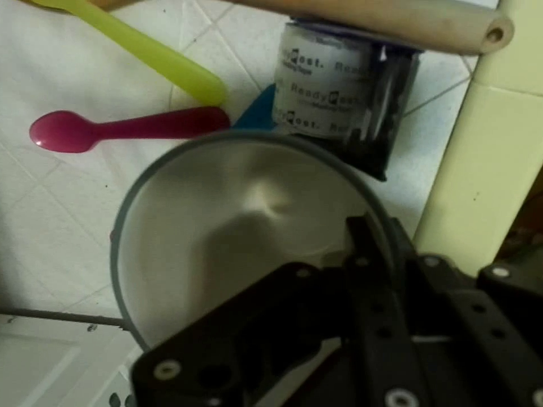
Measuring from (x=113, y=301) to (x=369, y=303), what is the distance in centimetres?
36.4

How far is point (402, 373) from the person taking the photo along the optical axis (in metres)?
0.074

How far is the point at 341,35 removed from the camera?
0.193 metres

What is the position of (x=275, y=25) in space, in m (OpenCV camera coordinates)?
(0.002, -0.103, 0.240)

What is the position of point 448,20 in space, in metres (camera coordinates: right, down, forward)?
(0.086, -0.089, 0.197)

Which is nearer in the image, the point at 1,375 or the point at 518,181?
the point at 518,181

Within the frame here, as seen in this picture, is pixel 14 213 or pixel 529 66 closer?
pixel 529 66

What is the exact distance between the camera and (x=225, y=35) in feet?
0.824

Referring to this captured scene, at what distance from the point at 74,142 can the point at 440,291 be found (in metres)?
0.286

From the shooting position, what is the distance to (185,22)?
254mm

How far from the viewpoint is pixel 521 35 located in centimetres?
20.2

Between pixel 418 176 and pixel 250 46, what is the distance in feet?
0.424

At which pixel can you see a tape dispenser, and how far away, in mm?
(327, 85), 199 mm

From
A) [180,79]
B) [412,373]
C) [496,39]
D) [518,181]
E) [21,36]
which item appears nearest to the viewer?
[412,373]

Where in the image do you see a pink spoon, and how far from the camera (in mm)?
(139, 128), 290 mm

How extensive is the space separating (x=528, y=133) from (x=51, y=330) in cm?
42.7

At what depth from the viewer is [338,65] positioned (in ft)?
0.637

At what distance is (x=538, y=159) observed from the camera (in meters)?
0.227

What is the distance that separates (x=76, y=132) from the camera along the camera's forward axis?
0.308 meters
